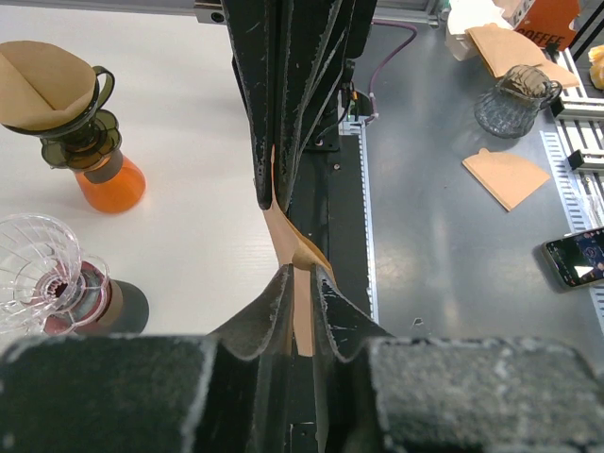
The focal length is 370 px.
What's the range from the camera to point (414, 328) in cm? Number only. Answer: 51.9
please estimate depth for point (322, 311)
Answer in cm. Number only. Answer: 9.6
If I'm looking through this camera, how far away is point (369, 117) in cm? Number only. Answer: 65.9
